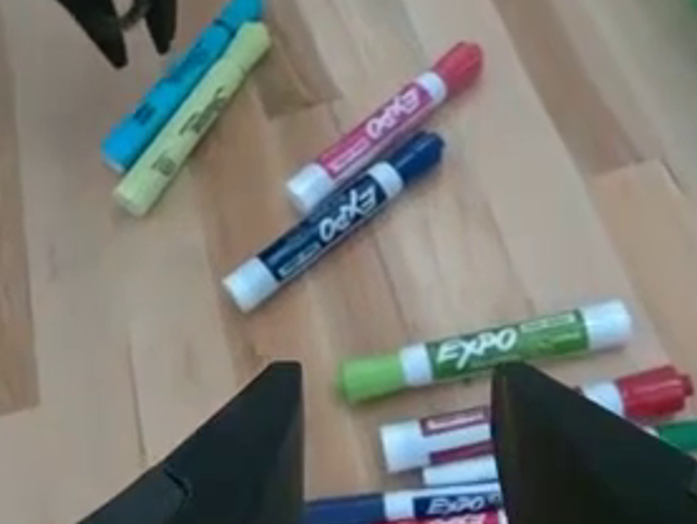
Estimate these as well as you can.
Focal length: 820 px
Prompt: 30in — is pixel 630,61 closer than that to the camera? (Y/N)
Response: Y

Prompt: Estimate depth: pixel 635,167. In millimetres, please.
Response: I'd say 379mm.

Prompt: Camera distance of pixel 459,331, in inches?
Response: It's roughly 13.9in from the lens.

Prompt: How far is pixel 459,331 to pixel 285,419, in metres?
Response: That's roughly 0.272m.

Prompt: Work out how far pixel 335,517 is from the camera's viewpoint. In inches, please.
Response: 12.4in, roughly.

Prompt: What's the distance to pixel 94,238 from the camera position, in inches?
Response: Estimated at 15.6in.

